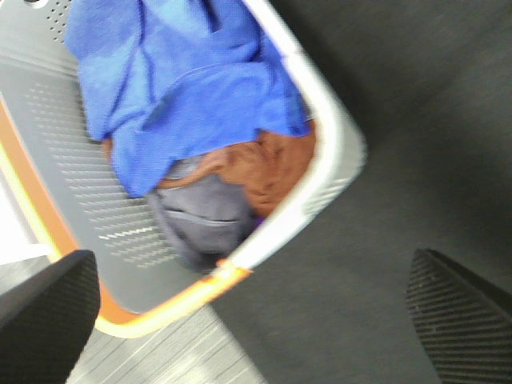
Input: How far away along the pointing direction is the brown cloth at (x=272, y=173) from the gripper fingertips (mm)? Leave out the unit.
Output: 268
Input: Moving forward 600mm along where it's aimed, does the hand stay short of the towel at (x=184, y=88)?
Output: no
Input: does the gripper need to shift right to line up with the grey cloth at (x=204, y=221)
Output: no
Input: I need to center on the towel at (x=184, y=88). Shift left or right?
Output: left
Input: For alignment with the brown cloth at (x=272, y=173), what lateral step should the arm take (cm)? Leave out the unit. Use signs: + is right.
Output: +2.2
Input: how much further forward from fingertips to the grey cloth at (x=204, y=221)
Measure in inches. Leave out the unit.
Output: 10.6
